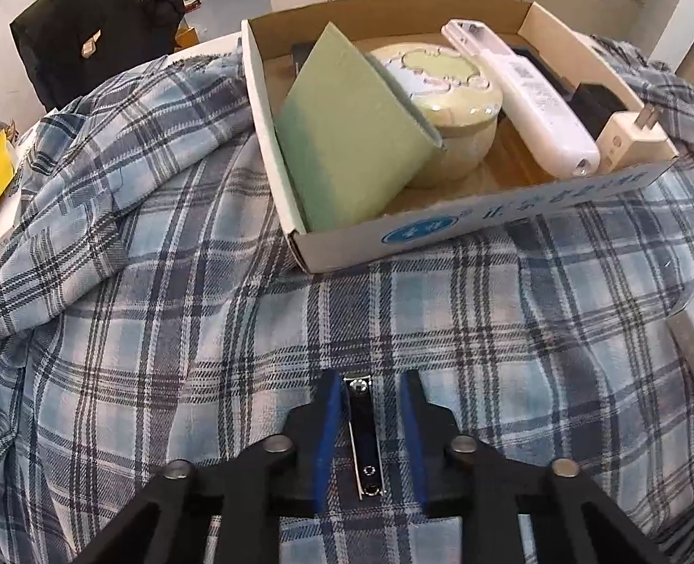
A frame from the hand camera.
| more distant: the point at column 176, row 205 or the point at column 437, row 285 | the point at column 176, row 205 |
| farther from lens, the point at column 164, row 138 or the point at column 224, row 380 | the point at column 164, row 138 |
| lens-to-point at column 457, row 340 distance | 130 millimetres |
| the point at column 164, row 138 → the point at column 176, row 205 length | 47 millimetres |
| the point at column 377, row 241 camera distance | 124 millimetres |
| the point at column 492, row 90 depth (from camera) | 120 millimetres |
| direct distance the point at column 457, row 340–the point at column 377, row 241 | 51 millimetres |
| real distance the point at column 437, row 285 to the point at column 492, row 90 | 91 millimetres |
